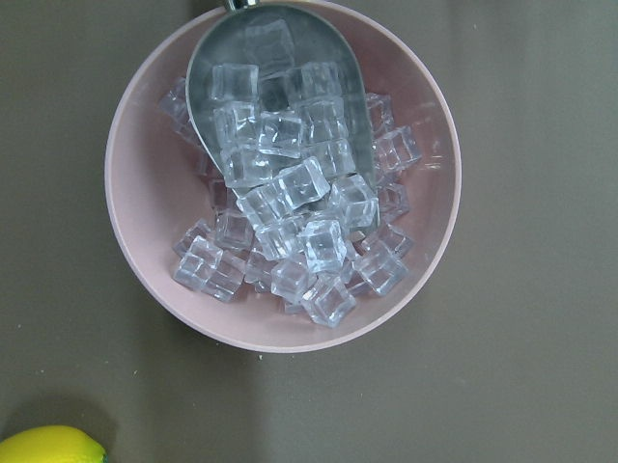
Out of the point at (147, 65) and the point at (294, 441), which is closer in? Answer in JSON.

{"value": "point at (147, 65)"}

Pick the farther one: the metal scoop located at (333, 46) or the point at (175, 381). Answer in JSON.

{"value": "point at (175, 381)"}

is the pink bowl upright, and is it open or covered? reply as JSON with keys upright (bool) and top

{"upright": true, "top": "open"}

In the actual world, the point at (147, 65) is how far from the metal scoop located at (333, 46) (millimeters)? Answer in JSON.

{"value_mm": 104}

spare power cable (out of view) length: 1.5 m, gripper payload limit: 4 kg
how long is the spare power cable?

1.5 m

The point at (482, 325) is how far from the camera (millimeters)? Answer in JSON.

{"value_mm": 351}

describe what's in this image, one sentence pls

A top-down view of a round pink bowl holding clear ice-like cubes and a metal scoop, on a grey-brown surface with part of a yellow object in the bottom-left corner.

